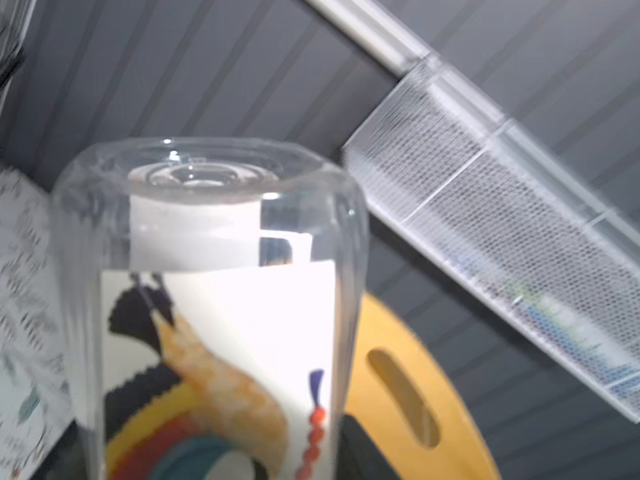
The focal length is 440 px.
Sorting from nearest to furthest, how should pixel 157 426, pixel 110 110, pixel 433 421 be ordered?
pixel 157 426
pixel 433 421
pixel 110 110

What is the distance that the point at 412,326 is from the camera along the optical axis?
696mm

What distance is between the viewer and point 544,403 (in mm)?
749

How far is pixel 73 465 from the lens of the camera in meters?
0.076

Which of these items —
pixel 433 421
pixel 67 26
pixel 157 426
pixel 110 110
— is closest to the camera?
pixel 157 426

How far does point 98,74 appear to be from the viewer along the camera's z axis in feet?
1.685

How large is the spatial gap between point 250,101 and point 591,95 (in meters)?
0.349

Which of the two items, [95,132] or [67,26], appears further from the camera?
[95,132]

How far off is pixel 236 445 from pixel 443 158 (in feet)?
1.406

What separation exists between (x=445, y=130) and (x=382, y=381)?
9.22 inches

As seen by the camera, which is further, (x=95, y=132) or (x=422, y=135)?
(x=95, y=132)

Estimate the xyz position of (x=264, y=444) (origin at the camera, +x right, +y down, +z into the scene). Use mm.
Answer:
(-9, 29, 70)

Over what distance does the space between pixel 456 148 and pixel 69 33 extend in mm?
471

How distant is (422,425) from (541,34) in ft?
1.208

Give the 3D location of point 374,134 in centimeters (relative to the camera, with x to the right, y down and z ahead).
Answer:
(5.2, -10.4, 47.6)

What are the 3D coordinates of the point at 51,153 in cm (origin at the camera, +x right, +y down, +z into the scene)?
(-40.0, -11.9, 58.0)

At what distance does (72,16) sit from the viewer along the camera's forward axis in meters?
0.475

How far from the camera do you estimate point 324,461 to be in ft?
0.251

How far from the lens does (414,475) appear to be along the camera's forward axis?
0.451m

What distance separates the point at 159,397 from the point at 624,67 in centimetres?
55.7

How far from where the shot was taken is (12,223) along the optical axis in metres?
0.528

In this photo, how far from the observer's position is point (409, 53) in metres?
0.474

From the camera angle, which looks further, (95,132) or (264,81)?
(95,132)
